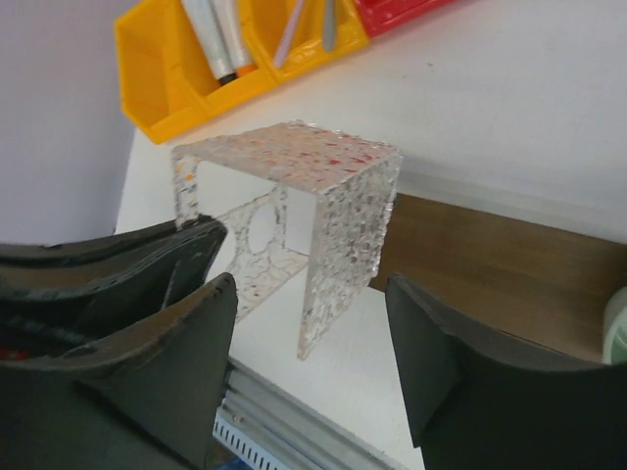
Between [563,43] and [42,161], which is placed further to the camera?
[42,161]

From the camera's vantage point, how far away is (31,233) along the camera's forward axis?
24.99 inches

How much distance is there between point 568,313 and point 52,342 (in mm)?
346

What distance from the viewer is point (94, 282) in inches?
6.00

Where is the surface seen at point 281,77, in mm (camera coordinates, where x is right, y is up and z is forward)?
(-40, 190, 451)

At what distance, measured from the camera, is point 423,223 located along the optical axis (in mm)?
367

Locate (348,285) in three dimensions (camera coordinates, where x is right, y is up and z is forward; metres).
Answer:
(0.020, -0.029, 0.228)

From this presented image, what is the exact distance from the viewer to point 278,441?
481mm

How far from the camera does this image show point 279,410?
1.577 feet

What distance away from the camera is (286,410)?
18.71 inches

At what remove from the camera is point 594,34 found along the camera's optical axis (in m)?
0.323

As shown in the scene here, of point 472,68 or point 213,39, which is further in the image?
point 213,39

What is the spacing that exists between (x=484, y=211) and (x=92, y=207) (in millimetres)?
677

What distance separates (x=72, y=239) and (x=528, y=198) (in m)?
0.729

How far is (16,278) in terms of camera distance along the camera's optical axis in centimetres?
14.0

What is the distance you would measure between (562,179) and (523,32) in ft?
0.469

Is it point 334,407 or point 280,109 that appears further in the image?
point 280,109
